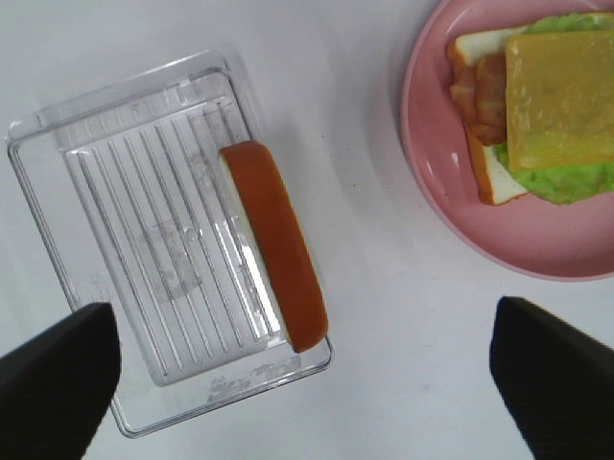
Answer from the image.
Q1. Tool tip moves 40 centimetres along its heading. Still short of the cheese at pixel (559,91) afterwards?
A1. No.

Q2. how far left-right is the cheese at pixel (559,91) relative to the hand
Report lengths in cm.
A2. Probably 15.5 centimetres right.

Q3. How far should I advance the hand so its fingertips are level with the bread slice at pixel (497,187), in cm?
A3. I'd say 18.1 centimetres.

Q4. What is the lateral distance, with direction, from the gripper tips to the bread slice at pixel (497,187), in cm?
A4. I'd say 12.3 centimetres right.

